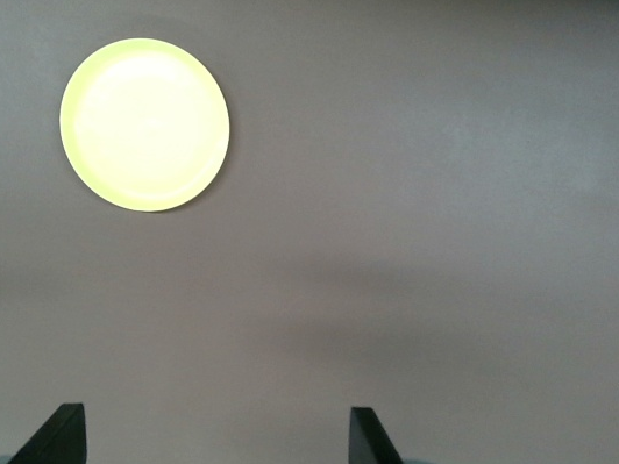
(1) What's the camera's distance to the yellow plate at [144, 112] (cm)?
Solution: 50.5 centimeters, roughly.
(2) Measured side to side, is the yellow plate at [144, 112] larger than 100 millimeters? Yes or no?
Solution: Yes
